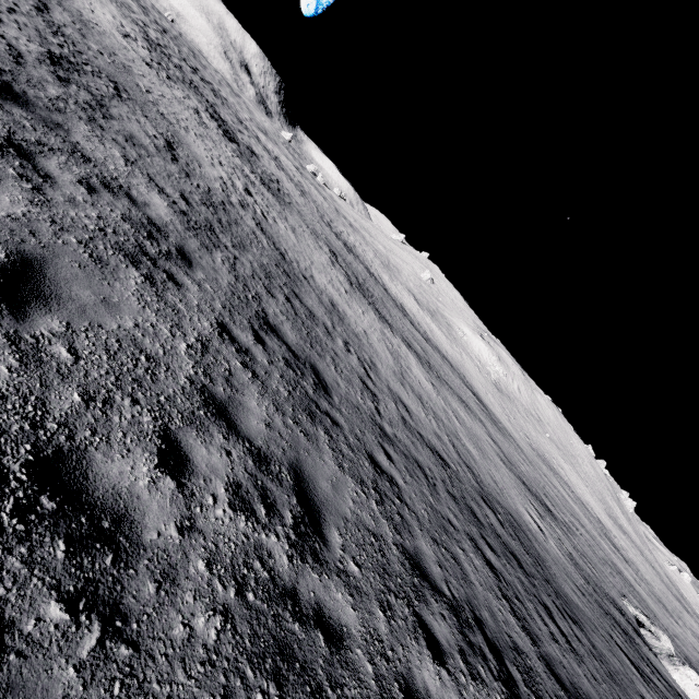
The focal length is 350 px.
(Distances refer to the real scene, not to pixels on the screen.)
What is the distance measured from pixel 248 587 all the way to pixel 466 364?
173ft

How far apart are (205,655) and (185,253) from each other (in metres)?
7.20

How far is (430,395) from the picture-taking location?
62.4 ft

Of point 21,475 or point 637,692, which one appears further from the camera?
point 637,692

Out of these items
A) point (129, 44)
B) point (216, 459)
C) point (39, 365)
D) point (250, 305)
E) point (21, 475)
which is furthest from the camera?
point (129, 44)

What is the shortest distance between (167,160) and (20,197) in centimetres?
829

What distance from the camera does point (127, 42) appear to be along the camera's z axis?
2072 cm

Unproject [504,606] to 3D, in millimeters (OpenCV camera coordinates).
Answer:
(3208, 5338, 7254)

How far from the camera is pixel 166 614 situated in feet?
8.16

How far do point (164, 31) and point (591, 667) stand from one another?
7411 cm

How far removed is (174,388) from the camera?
14.1 feet

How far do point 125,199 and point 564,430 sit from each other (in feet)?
278

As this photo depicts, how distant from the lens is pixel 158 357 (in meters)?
4.50

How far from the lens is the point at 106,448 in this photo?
3.08 metres

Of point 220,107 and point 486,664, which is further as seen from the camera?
point 220,107

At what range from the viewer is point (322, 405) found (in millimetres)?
7551

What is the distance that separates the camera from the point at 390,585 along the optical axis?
4.79m

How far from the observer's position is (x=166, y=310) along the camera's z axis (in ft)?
17.8

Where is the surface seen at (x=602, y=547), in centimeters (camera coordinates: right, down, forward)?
(2455, 1925, 3394)

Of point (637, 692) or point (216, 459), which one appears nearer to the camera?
point (216, 459)

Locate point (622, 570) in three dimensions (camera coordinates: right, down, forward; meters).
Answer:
(26.22, 21.28, 33.62)

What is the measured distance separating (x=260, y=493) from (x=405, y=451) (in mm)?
6425

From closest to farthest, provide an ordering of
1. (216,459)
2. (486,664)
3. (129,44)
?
1. (216,459)
2. (486,664)
3. (129,44)
